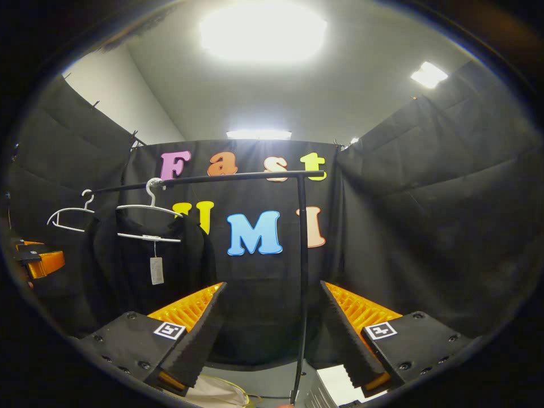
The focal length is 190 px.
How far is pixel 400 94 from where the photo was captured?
1.635m

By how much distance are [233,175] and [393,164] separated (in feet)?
2.433

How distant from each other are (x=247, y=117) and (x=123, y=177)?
7.035 ft

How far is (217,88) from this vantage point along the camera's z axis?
193.3 centimetres

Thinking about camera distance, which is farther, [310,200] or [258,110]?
[258,110]

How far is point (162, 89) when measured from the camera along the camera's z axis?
5.650 ft

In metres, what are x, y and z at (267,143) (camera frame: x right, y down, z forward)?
(-0.041, -0.575, 1.433)

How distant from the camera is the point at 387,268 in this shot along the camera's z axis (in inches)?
26.39

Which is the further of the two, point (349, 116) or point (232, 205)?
point (349, 116)

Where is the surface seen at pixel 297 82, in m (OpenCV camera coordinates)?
(0.326, -1.810, 1.856)

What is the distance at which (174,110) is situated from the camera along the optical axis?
88.03 inches

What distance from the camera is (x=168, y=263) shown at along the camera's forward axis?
46.0 centimetres

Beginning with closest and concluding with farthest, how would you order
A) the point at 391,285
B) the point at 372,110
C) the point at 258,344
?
the point at 391,285
the point at 258,344
the point at 372,110

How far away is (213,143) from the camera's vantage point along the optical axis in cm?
141.3

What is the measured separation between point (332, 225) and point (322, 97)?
2.134 metres

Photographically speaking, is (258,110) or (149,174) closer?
(149,174)

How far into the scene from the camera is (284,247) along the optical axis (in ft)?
3.626

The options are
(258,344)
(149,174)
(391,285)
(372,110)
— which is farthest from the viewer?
(372,110)

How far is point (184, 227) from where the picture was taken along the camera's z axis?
0.490m

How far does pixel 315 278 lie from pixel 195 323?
3.669 feet

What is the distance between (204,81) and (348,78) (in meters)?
1.880

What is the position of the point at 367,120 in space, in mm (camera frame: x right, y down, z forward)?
(1579, -1585, 2427)

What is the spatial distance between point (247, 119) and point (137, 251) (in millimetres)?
2832
